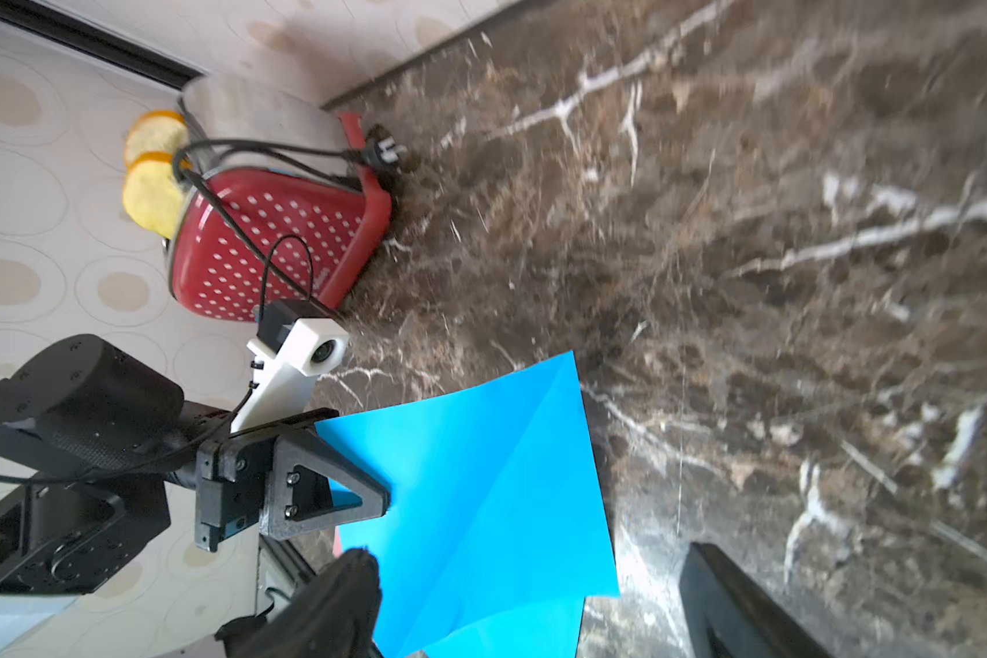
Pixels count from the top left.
How big is the sideways gap from the hand to the blue paper seen at column 488, row 542, and which way (centimetres)? Leave out the unit. Positive means right. Answer: -2.7
Advance the TCP 20 centimetres along its approach direction: would it remain short of the blue paper seen at column 488, row 542? (yes/no) Answer: no
